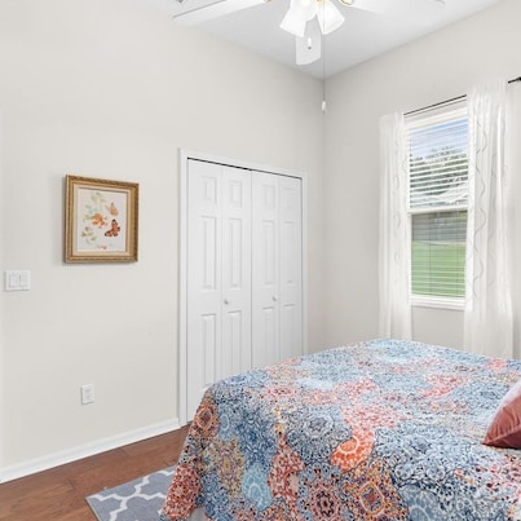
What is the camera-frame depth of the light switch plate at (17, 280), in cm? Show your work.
Opposite edges: (4, 280), (31, 280)
Physical size across the line of sight ≈ 15.6 cm
Size in pixels = 31 - 4 = 27 px
Focal length ≈ 410 px
Distance = focal length · physical size / size in pixels = 410 · 15.6 / 27 = 236.9 cm
